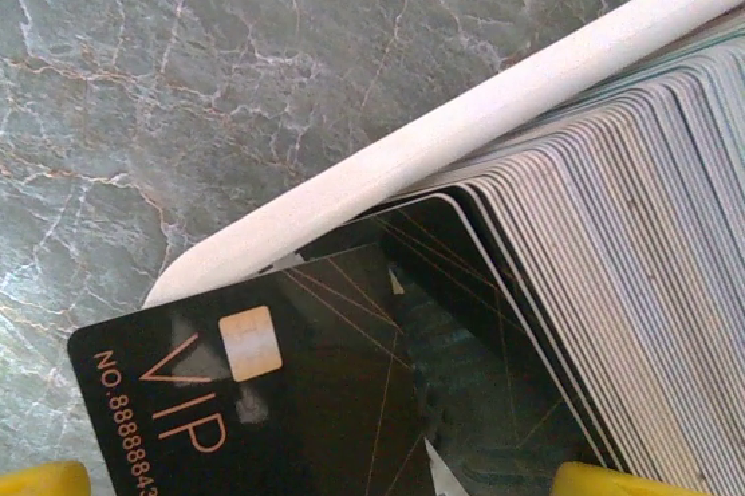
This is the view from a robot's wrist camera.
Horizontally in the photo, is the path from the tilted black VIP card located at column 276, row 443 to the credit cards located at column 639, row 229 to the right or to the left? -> Right.
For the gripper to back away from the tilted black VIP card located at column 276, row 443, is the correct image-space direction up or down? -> Down.
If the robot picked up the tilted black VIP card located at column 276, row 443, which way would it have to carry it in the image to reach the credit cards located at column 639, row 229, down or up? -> Up.
